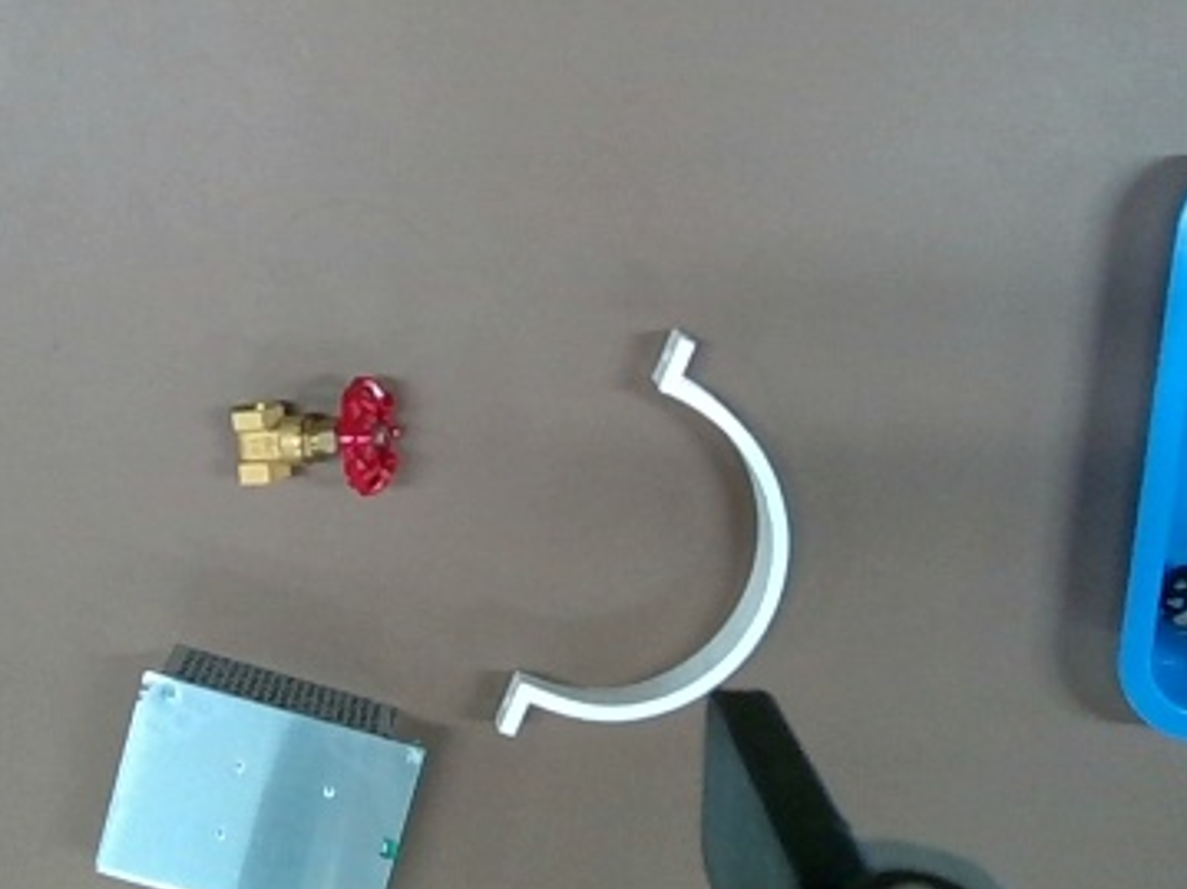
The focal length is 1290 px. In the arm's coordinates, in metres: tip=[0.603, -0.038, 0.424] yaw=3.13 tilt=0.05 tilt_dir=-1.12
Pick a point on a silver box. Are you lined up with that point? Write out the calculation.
Silver box: pixel (259, 798)
Going straight down, the gripper lands at: (409, 372)
Offset right in the picture ~ -0.069 m
Offset up in the picture ~ -0.186 m
Picture right, in the arm's axes = (cos(yaw), sin(yaw)) = (cos(3.13), sin(3.13)) = (-1.000, 0.012)
Picture up, in the arm's axes = (-sin(yaw), cos(yaw)) = (-0.012, -1.000)
Move = offset right * picture right + offset up * picture up = -0.069 * (-1.000, 0.012) + (-0.186) * (-0.012, -1.000) = (0.071, 0.185) m
Goal = tip + move = (0.603, -0.038) + (0.071, 0.185) = (0.674, 0.147) m
Distance to move = sqrt(0.071**2 + 0.185**2) = 0.198 m
Lined up (within 0.02 m)? 0.198 >= 0.02, so no
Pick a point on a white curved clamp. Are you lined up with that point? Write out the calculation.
White curved clamp: pixel (613, 705)
Going straight down, the gripper lands at: (409, 372)
Offset right in the picture ~ 0.090 m
Offset up in the picture ~ -0.150 m
Picture right, in the arm's axes = (cos(yaw), sin(yaw)) = (cos(3.13), sin(3.13)) = (-1.000, 0.012)
Picture up, in the arm's axes = (-sin(yaw), cos(yaw)) = (-0.012, -1.000)
Move = offset right * picture right + offset up * picture up = 0.090 * (-1.000, 0.012) + (-0.150) * (-0.012, -1.000) = (-0.088, 0.151) m
Goal = tip + move = (0.603, -0.038) + (-0.088, 0.151) = (0.515, 0.113) m
Distance to move = sqrt((-0.088)**2 + 0.151**2) = 0.175 m
Lined up (within 0.02 m)? 0.175 >= 0.02, so no
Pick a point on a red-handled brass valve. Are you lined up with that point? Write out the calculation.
Red-handled brass valve: pixel (282, 441)
Going straight down, the gripper lands at: (409, 372)
Offset right in the picture ~ -0.056 m
Offset up in the picture ~ -0.027 m
Picture right, in the arm's axes = (cos(yaw), sin(yaw)) = (cos(3.13), sin(3.13)) = (-1.000, 0.012)
Picture up, in the arm's axes = (-sin(yaw), cos(yaw)) = (-0.012, -1.000)
Move = offset right * picture right + offset up * picture up = -0.056 * (-1.000, 0.012) + (-0.027) * (-0.012, -1.000) = (0.056, 0.026) m
Goal = tip + move = (0.603, -0.038) + (0.056, 0.026) = (0.659, -0.012) m
Distance to move = sqrt(0.056**2 + 0.026**2) = 0.062 m
Lined up (within 0.02 m)? 0.062 >= 0.02, so no
